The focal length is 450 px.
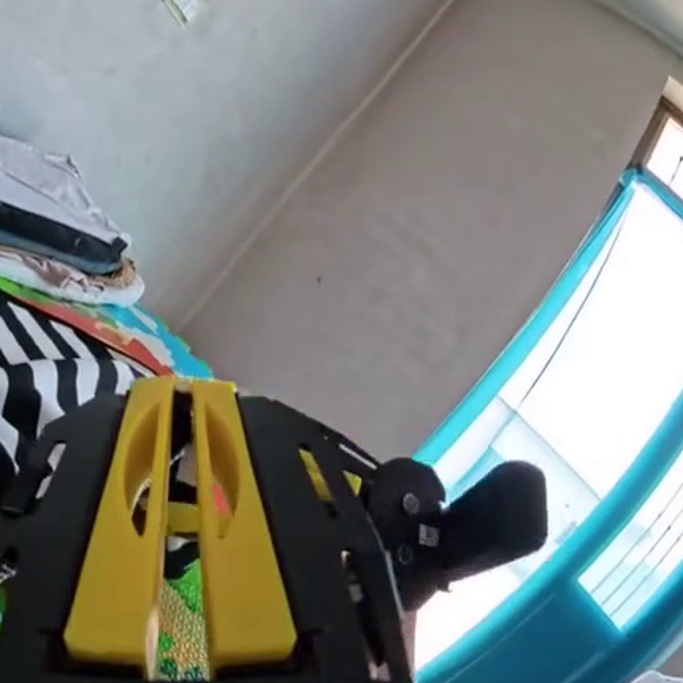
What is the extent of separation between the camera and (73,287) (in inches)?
29.05

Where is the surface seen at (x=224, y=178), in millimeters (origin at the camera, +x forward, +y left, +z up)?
(1603, 416, 627)

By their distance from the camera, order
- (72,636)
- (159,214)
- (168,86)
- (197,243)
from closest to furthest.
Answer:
1. (72,636)
2. (168,86)
3. (159,214)
4. (197,243)

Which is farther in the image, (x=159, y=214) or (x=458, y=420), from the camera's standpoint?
(x=458, y=420)

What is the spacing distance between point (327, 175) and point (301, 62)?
604mm

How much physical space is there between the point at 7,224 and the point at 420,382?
5.329 ft

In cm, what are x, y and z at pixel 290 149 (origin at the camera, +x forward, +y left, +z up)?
(183.3, 17.9, 81.9)

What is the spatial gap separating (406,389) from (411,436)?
7.74 inches

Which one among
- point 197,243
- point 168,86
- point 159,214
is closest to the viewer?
point 168,86

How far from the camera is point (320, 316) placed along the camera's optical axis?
198.7 centimetres

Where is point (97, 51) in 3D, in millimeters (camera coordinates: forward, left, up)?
(854, 534, 735)

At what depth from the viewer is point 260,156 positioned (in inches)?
66.93

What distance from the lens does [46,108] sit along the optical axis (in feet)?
2.751

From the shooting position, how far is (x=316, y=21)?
4.675ft

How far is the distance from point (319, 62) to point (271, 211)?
70.6 centimetres

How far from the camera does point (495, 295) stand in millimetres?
1899

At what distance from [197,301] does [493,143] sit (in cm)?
156.6

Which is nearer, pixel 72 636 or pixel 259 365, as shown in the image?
pixel 72 636

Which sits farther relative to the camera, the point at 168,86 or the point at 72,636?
the point at 168,86

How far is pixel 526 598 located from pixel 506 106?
216.6 centimetres

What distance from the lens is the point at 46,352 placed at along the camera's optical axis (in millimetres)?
509

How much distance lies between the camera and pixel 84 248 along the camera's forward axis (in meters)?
0.718

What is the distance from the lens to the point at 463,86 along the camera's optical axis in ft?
6.549
